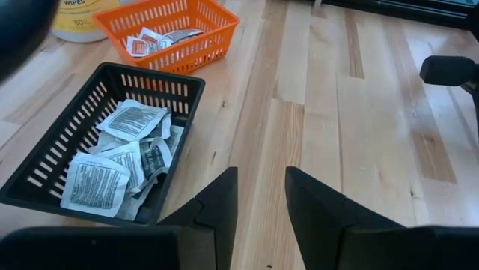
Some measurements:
How do I get the white bottle at (75, 28) to the location of the thin white packet at (97, 177)? Answer in camera directions: left/right, up/down, forward/back.
[A] left by 10 cm, down by 19 cm, back by 12 cm
[B] left by 10 cm, up by 19 cm, back by 12 cm
[C] right by 10 cm, down by 19 cm, back by 12 cm
[D] right by 10 cm, up by 19 cm, back by 12 cm
[C]
The orange basket at (165, 16): which way does the white bottle have to move to get there, right or left?
[A] right
[B] left
[A]
Does a move to the right take the gripper away from the black basket at (118, 82)?
[A] Yes
[B] No
[A]
